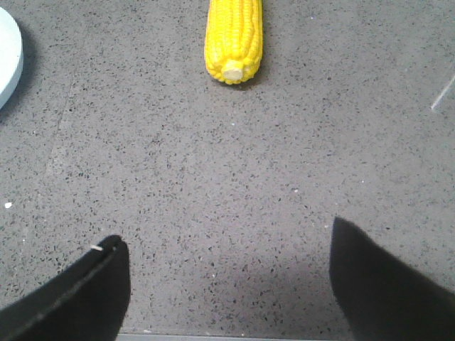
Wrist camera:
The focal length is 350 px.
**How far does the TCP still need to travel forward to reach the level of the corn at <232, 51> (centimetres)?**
20.3 cm

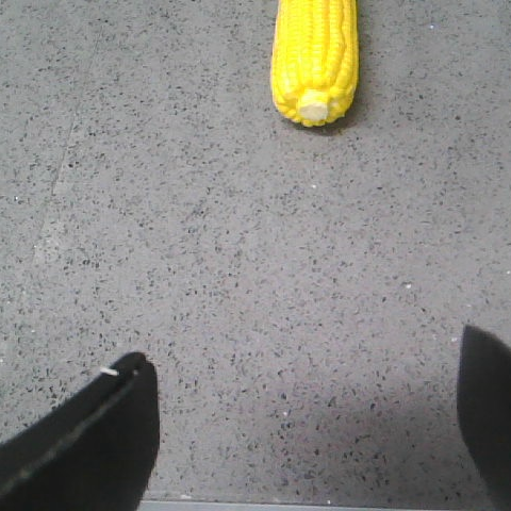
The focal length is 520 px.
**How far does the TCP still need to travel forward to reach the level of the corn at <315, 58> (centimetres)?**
20.9 cm

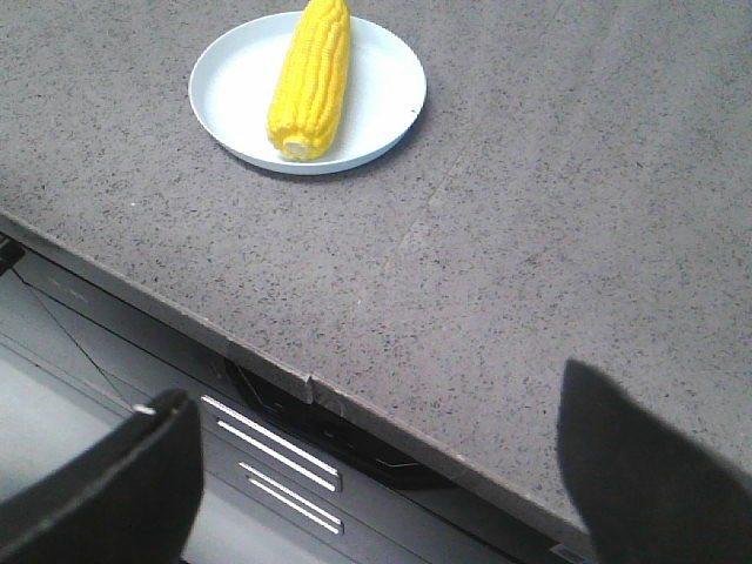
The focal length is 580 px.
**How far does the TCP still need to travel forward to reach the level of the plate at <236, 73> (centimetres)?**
40.9 cm

